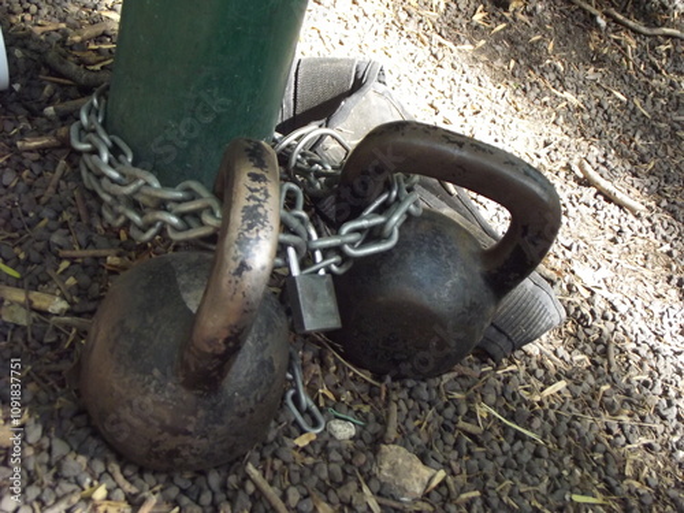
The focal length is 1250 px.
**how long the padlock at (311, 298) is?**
about 71 mm

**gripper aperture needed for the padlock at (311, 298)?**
about 37 mm

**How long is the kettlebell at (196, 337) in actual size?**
about 254 mm

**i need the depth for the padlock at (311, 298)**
about 984 mm

